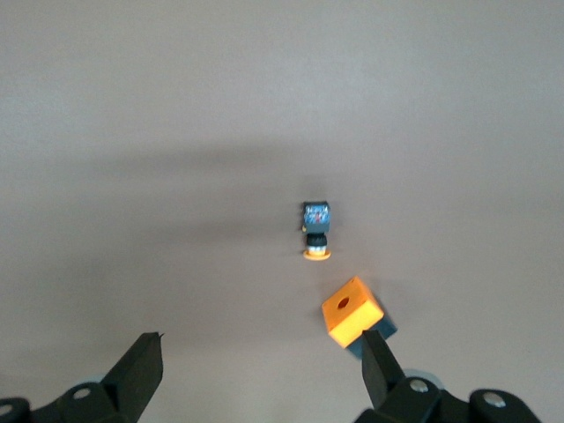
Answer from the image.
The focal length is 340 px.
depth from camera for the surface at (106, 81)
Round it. around 44 centimeters
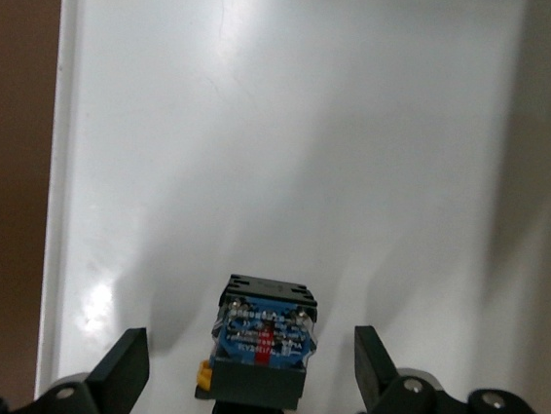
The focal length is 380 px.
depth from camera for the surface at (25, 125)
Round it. around 15 centimeters
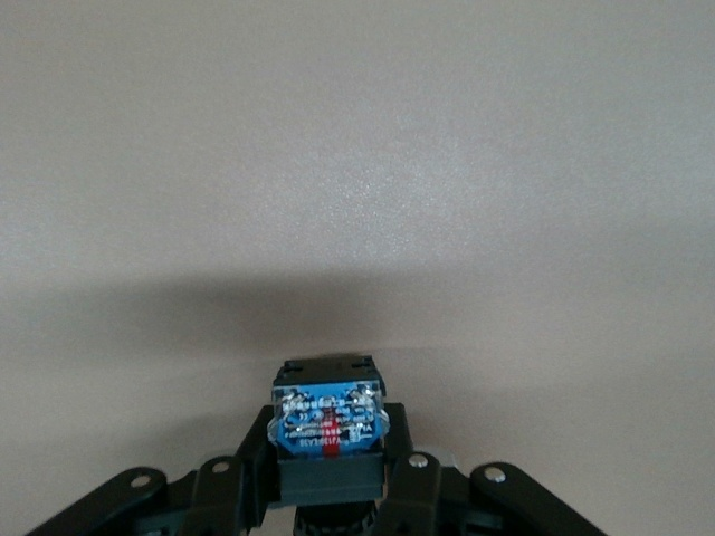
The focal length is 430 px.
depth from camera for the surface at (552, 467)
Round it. around 18 centimeters
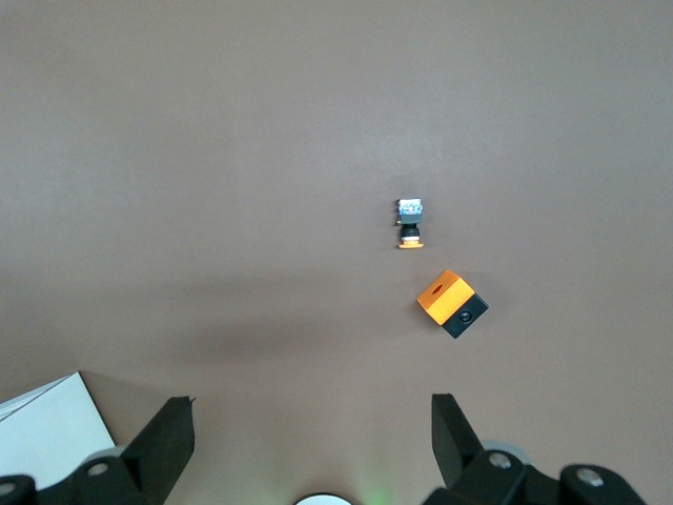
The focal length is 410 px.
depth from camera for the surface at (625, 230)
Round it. around 66 centimeters
